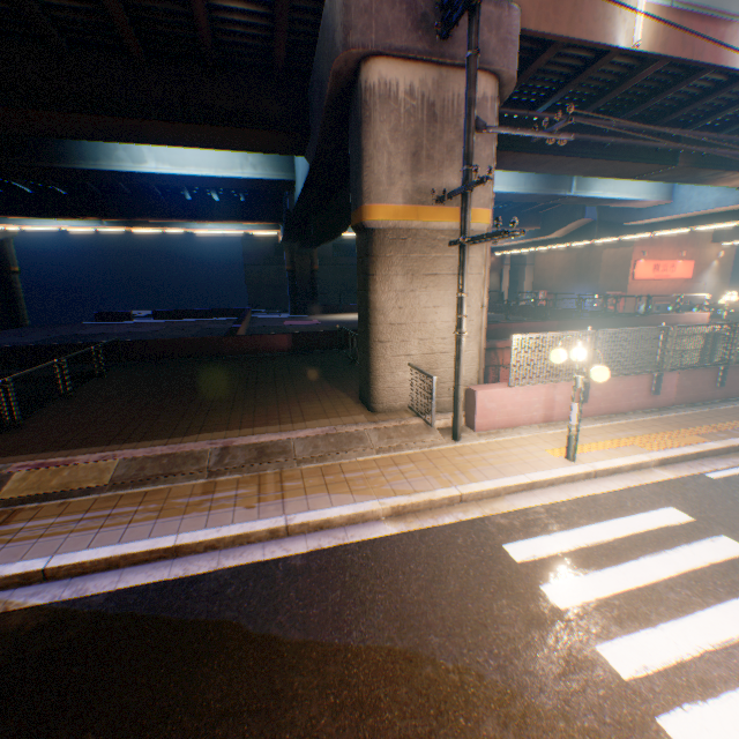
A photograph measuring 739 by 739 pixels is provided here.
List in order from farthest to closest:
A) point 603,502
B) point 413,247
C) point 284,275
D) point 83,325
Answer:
point 284,275 > point 83,325 > point 413,247 > point 603,502

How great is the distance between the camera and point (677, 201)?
21.7 metres

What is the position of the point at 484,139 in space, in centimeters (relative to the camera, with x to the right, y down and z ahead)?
(266, -533, 855)

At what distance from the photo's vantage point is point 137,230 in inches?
1185

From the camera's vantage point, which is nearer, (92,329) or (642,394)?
(642,394)

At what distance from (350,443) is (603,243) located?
3653 centimetres

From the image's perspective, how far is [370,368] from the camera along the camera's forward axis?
30.3 feet

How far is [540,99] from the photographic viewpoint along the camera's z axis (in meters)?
12.6

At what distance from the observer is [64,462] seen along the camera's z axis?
6875 millimetres

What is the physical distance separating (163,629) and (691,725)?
16.4ft

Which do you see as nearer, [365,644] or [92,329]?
[365,644]

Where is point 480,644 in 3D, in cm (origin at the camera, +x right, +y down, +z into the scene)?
(114, 282, 379)

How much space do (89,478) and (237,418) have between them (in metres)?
3.20

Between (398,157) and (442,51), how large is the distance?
2.28m

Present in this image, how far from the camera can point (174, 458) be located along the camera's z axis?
279 inches

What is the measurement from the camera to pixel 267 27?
8.95 metres

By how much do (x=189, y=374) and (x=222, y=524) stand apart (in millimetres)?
9684

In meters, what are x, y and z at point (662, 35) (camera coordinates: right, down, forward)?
(7.90, -9.02, 9.97)

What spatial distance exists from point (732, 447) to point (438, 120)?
9.41m

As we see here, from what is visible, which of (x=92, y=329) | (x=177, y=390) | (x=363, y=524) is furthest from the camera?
(x=92, y=329)

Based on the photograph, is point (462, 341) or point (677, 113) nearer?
point (462, 341)

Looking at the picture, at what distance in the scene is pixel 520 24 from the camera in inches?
351

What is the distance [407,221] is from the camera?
8461mm
